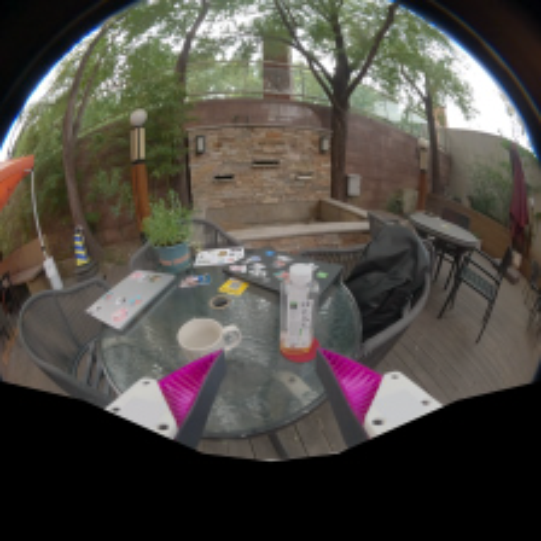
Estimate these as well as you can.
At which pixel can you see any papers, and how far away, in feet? (223,257), 2.6 feet
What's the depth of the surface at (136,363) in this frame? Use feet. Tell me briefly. Close to 1.2 feet.
